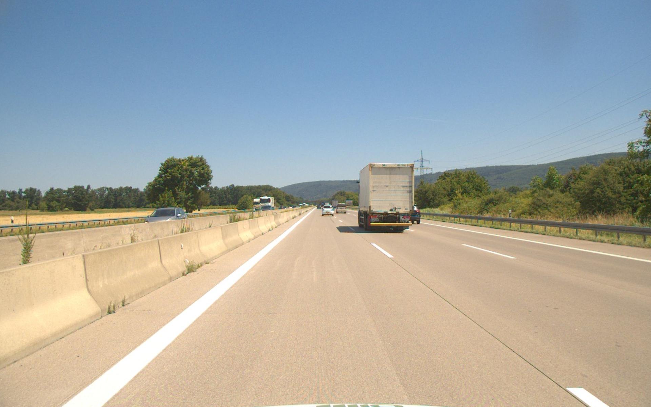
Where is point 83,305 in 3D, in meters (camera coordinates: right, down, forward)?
(-3.13, 1.25, 7.14)

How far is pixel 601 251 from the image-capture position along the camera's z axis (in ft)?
62.5

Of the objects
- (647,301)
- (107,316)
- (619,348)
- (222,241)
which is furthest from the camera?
(222,241)

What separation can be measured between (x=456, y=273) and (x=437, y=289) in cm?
247

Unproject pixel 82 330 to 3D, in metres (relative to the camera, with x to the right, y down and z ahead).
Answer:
(-2.98, 1.48, 6.78)

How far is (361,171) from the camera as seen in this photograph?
37204 millimetres

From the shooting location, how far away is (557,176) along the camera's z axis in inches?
2205

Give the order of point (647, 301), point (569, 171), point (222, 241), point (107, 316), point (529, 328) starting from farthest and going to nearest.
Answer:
point (569, 171) > point (222, 241) > point (647, 301) > point (107, 316) > point (529, 328)

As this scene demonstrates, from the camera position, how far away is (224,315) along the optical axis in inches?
301

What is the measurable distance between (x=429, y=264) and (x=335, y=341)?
8.71 m

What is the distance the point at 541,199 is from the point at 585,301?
48.4 meters

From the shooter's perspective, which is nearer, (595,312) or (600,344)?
(600,344)

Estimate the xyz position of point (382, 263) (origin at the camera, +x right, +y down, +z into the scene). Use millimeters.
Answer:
(1512, 1525, 14613)

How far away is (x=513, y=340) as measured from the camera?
20.7 feet

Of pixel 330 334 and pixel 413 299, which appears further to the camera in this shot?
pixel 413 299

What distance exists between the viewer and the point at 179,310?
8.01 meters

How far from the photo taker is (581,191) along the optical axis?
45.7 m

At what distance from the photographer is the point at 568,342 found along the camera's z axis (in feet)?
20.4

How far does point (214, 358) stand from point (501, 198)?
6772 centimetres

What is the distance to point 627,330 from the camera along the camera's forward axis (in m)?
6.84

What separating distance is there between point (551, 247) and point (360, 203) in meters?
19.0

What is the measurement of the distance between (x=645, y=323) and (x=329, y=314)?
13.8 ft

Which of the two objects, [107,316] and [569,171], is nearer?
[107,316]
